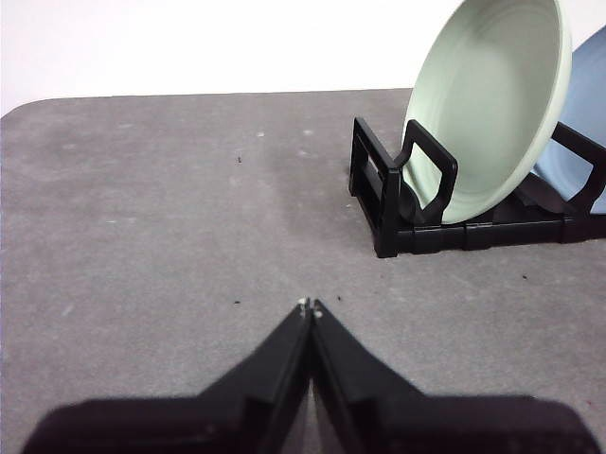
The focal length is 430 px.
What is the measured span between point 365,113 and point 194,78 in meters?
0.299

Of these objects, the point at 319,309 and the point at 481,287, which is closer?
the point at 319,309

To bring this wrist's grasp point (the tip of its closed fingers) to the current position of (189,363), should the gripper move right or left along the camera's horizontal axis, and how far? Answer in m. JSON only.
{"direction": "left", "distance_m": 0.074}

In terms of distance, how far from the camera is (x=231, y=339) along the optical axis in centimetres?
28.3

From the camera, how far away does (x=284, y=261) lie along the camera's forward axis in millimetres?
353

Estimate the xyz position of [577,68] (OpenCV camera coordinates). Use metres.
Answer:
(0.265, -0.158, 0.428)

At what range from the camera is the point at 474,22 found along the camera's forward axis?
37.8cm

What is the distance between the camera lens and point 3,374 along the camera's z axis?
0.258 m

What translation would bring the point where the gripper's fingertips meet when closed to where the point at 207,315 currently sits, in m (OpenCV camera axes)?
(-0.072, 0.035, 0.168)

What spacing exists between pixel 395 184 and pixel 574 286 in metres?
0.157

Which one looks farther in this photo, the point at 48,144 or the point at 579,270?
the point at 48,144

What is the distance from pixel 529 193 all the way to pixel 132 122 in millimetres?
522

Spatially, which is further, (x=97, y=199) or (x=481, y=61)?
(x=97, y=199)

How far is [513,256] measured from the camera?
359mm

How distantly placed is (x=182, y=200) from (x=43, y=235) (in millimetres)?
123

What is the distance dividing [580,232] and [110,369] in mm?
379

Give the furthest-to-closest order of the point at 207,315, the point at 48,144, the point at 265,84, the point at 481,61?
the point at 265,84
the point at 48,144
the point at 481,61
the point at 207,315

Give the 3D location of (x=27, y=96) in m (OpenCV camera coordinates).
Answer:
(-0.463, -0.217, 0.707)

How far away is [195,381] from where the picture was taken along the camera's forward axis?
0.256 m

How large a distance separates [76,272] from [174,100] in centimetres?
44.4

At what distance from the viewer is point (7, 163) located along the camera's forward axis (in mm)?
505

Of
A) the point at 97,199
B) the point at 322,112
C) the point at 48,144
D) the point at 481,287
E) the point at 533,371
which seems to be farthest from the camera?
the point at 322,112

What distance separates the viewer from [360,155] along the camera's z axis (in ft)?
1.372

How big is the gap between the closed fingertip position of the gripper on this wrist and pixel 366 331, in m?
0.167

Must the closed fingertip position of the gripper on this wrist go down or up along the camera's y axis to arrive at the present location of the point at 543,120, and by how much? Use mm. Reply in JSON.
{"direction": "up", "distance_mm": 95}

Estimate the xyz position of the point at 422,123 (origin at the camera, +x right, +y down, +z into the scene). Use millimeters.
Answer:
(113, -105, 432)

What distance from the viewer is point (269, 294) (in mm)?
319
